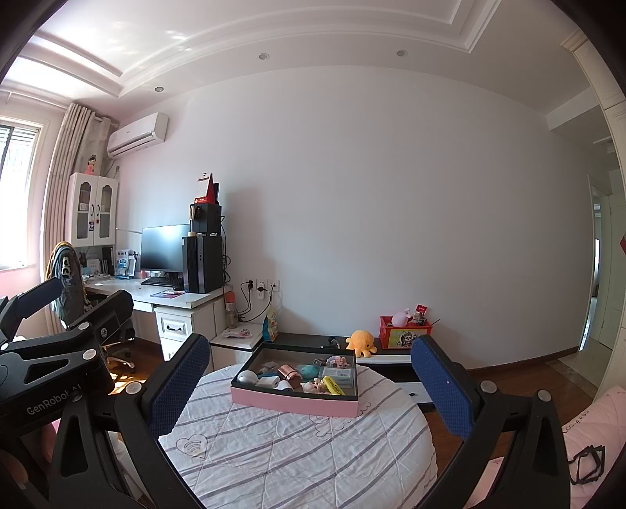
(1) What's the depth of the table at (x=297, y=450) in this frame?
Solution: 0.34 m
(2) Is the camera more than 3 m away from the orange plush octopus at (x=360, y=343)? Return a boolean.
Solution: false
(3) The red open toy crate at (x=403, y=336) is how far from the camera?
Solution: 1.42 m
(4) From where the camera is, is the point at (x=243, y=387) the more distant one compared to the black monitor at (x=162, y=250)? Return a boolean.
Solution: false
(5) Out of the point at (x=395, y=369) and the point at (x=216, y=115), which one is the farther away?
Solution: the point at (x=216, y=115)
(6) Report the depth value at the point at (x=271, y=307).
Solution: 1.68 m
